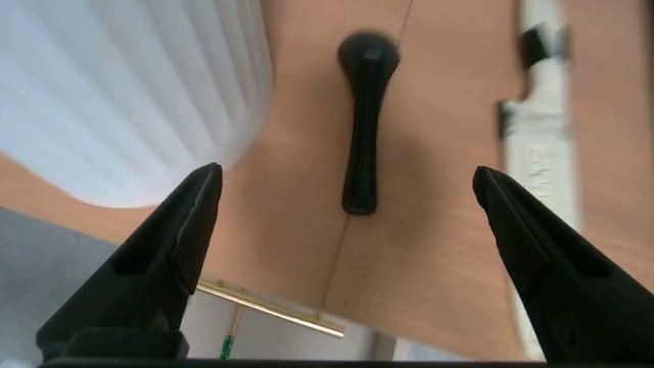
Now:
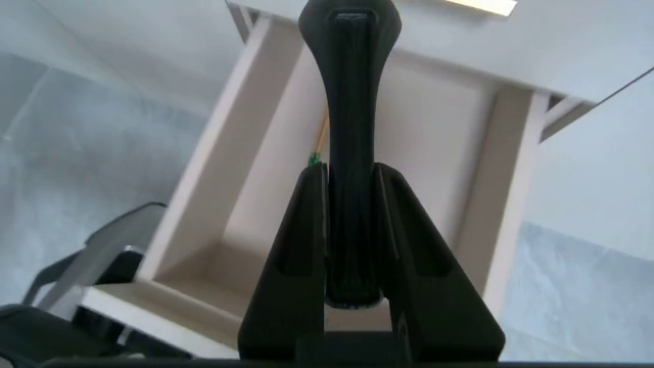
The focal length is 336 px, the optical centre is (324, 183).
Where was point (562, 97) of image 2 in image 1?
hidden
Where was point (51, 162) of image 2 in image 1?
out of view
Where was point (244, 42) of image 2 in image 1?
hidden
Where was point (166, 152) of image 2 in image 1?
hidden
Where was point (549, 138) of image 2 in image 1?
hidden
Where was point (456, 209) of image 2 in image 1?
out of view
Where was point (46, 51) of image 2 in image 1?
out of view
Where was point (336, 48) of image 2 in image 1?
moved
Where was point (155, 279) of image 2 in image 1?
out of view
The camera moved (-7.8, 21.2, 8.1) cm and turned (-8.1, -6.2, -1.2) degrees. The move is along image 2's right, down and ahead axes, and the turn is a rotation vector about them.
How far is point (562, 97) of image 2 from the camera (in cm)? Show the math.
Same point in image 1: hidden, so can't triangulate
Depth by eye ≈ 34.5 cm
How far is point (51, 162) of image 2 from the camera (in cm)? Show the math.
Same point in image 1: out of view, so can't triangulate
Depth by eye ≈ 96.8 cm
